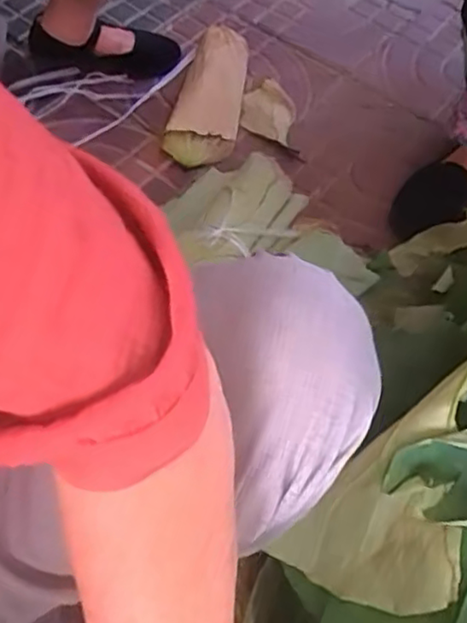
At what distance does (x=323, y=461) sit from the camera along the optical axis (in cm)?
33.1

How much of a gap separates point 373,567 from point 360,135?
645 millimetres

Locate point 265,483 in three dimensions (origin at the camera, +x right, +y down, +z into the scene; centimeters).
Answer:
(1.6, 8.2, 32.5)

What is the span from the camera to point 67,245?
21.9 cm

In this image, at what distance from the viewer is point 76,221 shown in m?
0.221

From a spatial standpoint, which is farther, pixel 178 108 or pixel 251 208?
pixel 178 108

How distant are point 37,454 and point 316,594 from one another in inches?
15.30

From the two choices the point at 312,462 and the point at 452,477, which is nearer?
the point at 312,462

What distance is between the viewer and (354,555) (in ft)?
1.745

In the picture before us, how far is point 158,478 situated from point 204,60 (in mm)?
832

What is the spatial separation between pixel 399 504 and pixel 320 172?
52.0 cm

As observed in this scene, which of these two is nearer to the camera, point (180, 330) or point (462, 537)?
point (180, 330)

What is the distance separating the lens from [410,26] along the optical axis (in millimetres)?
1089

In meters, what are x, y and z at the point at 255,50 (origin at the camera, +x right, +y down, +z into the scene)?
(0.037, -0.433, 1.025)

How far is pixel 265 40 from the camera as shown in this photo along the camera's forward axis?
3.428 feet

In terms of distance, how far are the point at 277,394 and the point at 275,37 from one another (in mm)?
892

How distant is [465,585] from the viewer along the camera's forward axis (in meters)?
0.488

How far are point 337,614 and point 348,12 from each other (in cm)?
95.8

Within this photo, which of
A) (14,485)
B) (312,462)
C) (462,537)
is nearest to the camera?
(312,462)

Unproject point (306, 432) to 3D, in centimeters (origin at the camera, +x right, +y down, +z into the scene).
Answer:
(3.5, 5.7, 31.6)

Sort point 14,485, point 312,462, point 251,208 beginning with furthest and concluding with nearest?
point 251,208 → point 14,485 → point 312,462

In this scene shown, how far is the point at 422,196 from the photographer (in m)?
0.875

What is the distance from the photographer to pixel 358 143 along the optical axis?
3.096ft
